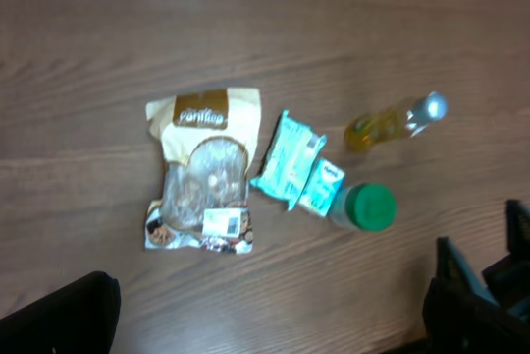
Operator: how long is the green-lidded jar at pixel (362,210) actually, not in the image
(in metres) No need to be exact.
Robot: I'd say 0.09 m.
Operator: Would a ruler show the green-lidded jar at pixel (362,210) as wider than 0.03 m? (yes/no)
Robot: Yes
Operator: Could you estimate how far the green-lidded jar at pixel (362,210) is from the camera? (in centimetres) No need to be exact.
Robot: 42 cm or so.
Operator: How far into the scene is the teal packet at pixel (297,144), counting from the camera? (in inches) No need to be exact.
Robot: It's roughly 18 in from the lens.
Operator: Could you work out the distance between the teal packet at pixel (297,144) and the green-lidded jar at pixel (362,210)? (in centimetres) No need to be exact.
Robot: ~13 cm
